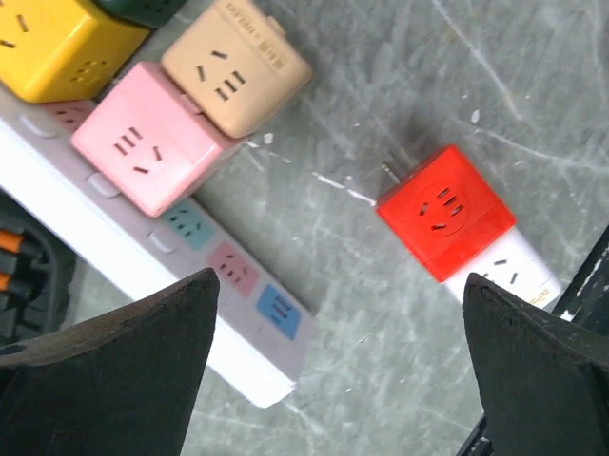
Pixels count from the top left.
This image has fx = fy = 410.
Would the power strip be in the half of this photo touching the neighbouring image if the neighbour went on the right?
no

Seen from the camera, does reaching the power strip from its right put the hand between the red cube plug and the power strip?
yes

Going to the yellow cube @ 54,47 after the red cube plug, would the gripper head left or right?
left

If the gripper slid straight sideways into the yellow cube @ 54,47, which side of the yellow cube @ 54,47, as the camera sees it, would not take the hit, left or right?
left

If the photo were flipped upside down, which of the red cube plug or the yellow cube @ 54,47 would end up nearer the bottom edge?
the yellow cube

